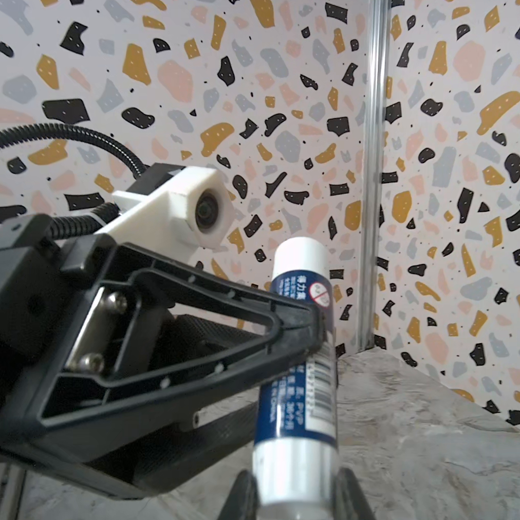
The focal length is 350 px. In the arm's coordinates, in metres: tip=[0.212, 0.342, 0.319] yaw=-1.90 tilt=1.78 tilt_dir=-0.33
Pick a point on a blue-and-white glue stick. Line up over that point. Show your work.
Blue-and-white glue stick: pixel (299, 373)
Spot straight below the gripper: (291, 487)
Error right in the picture: about 0.002 m
Error up in the picture: about 0.016 m
Picture right, in the arm's axes = (cos(yaw), sin(yaw)) = (cos(-1.90), sin(-1.90)) = (-0.323, -0.946)
Picture up, in the arm's axes = (-sin(yaw), cos(yaw)) = (0.946, -0.323)
Move = error right * picture right + error up * picture up = 0.002 * (-0.323, -0.946) + 0.016 * (0.946, -0.323) = (0.014, -0.007) m
Target = tip + move = (0.212, 0.342) + (0.014, -0.007) = (0.226, 0.335) m
Distance to move = sqrt(0.014^2 + (-0.007)^2) = 0.016 m
Lined up to begin with (within 0.02 m)? 0.016 < 0.02, so yes
